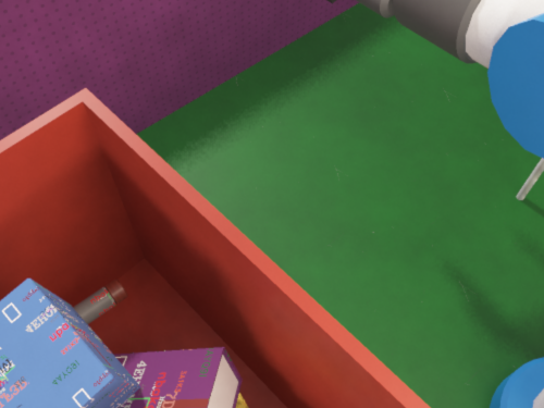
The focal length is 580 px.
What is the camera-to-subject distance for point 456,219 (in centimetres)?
57.3

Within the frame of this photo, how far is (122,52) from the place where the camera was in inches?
31.36

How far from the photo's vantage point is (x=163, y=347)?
50.0 cm

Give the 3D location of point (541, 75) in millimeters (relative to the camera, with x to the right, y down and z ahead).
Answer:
(144, -68, 311)

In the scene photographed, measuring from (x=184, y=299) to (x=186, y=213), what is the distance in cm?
20.1

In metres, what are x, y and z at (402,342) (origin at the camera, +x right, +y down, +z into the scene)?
(0.113, 0.120, 0.508)

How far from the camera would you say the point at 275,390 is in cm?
46.5

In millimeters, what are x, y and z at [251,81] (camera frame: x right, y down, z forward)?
(-23, -140, 666)

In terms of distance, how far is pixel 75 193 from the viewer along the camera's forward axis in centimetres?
41.1

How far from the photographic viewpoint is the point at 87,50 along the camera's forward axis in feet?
2.476

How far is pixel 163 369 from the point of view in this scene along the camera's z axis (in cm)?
36.4

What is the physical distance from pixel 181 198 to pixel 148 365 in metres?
0.116

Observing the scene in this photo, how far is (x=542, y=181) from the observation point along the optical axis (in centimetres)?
59.7

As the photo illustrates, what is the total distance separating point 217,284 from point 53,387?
13.0 centimetres

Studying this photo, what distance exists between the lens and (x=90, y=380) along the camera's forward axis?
0.954 ft
